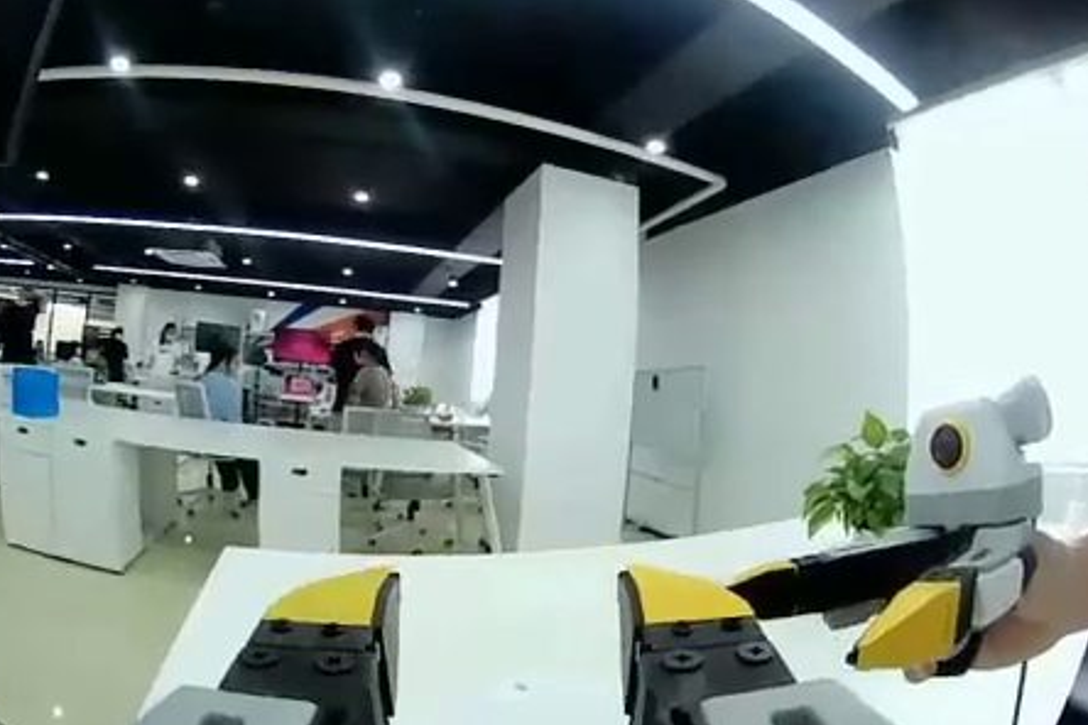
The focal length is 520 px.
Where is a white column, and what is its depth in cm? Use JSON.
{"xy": [572, 243], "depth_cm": 301.2}
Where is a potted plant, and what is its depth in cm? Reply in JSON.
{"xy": [856, 493], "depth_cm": 86.2}
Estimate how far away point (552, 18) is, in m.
2.079
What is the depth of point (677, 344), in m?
3.672
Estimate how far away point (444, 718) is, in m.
0.498
